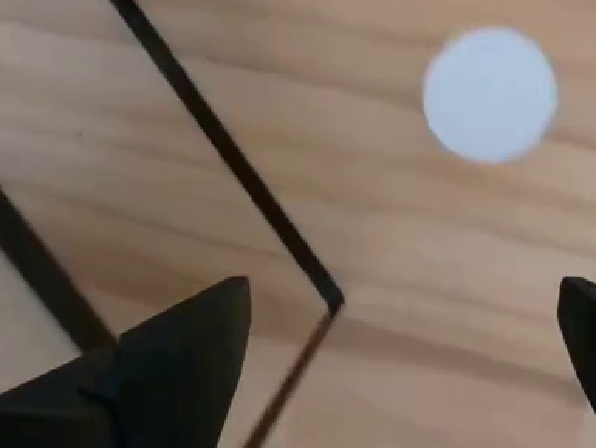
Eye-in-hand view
Question: Which of point 522,389 and point 95,186 is at the greater distance from the camera?
Answer: Point 95,186.

Question: Which object has the greater depth, point 219,214 or point 472,73?
Answer: That would be point 219,214.

Question: Identify whichever of point 496,107 and point 307,317 lies farther from the camera.
Answer: Probably point 307,317.

Question: How far off is point 575,196 from whoever took this picture?
Answer: The camera is 21.9cm from point 575,196.

